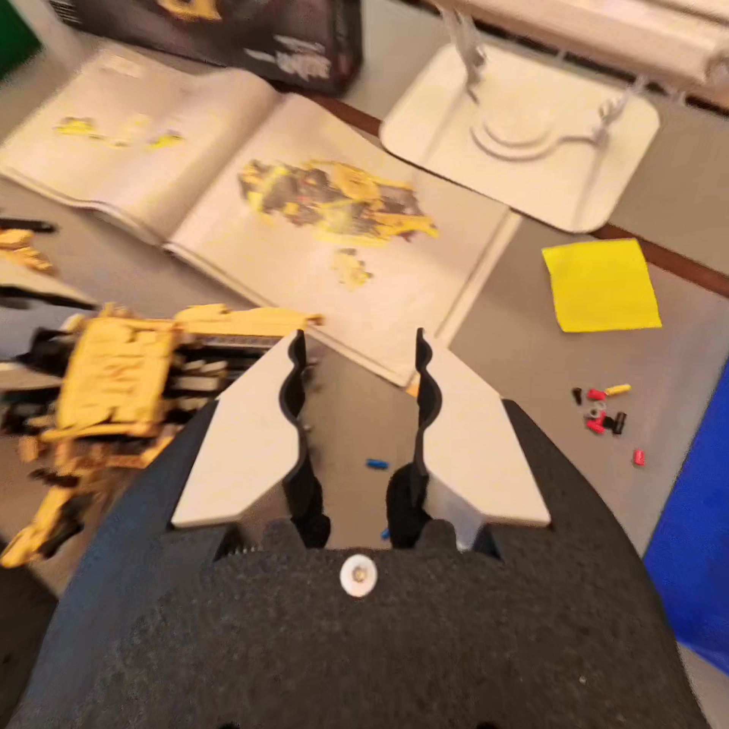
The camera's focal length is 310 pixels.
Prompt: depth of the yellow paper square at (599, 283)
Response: 9.9in.

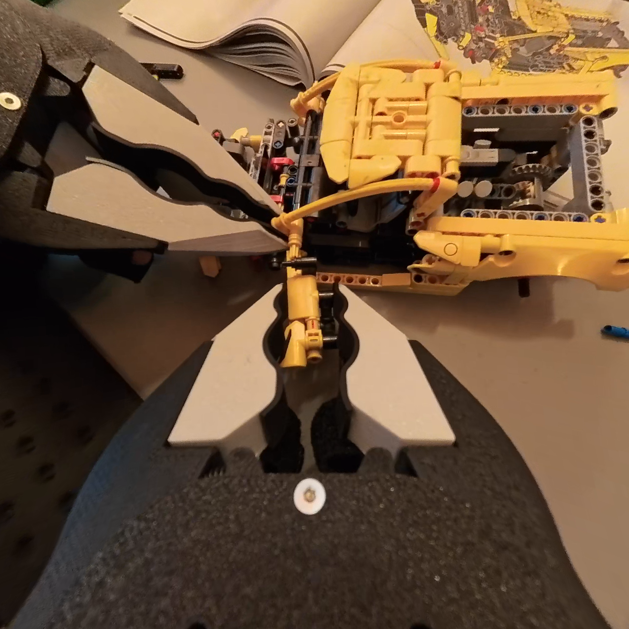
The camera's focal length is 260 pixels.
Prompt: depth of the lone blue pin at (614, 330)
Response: 5.7in.

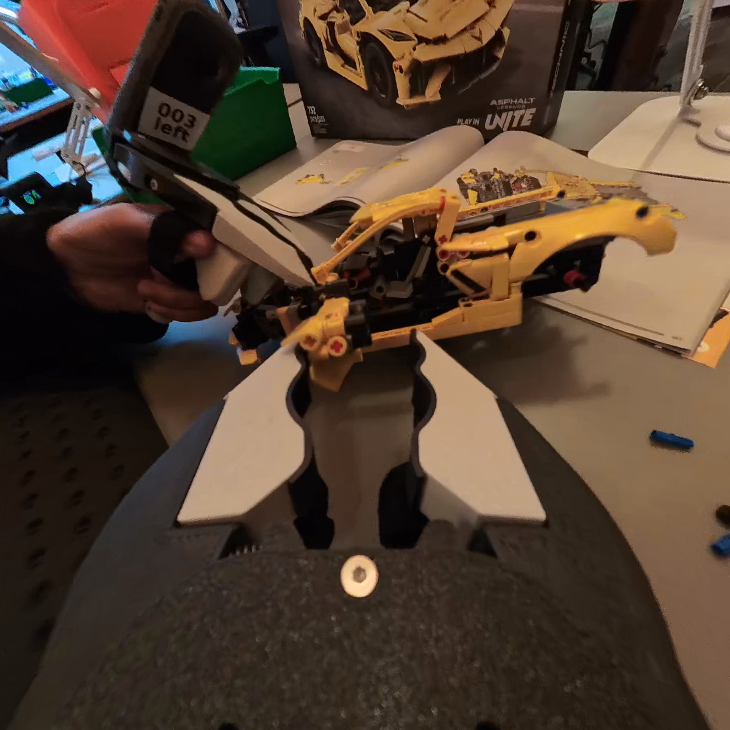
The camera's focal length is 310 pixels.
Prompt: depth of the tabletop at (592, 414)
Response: 6.8in.

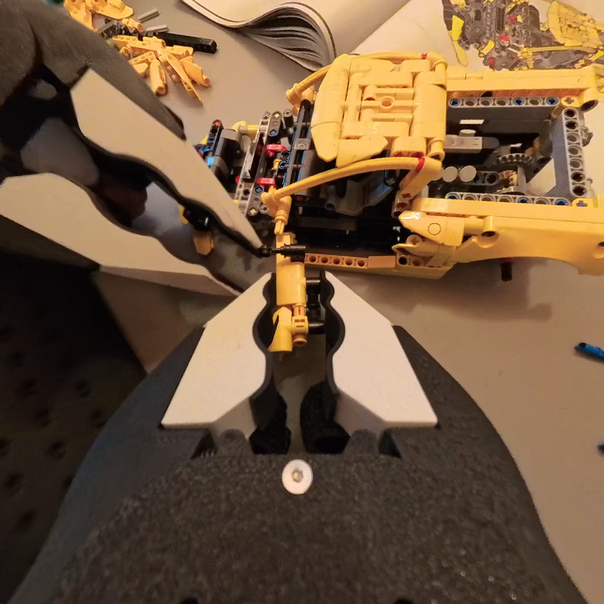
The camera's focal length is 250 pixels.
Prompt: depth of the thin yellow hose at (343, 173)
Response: 4.7in.

